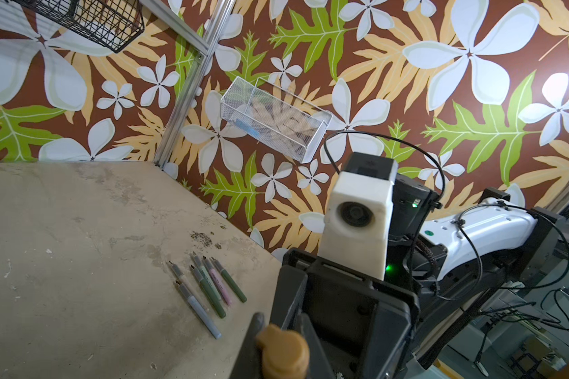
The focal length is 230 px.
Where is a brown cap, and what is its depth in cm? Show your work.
Position in the image: (282, 344)
Endpoints: (261, 362), (309, 353)
Span in the image = √((309 - 261)² + (362 - 353)²) = 49 px
Physical span ≈ 1.4 cm
Distance from the camera = focal length × physical span / span in the image = 230 × 1.4 / 49 = 6.6 cm
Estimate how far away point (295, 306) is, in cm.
15.0
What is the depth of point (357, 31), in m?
0.610
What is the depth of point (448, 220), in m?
0.308
